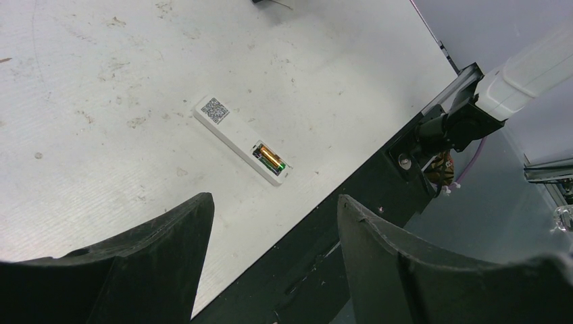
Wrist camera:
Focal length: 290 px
<question>In this picture, the QR code label at x=215, y=111 is left of the gripper or right?</question>
<answer>Left</answer>
<question>Please report the distance between the lens and the QR code label at x=215, y=111. A rough figure will do. Write numbers in words.</question>
<answer>Thirty-seven centimetres</answer>
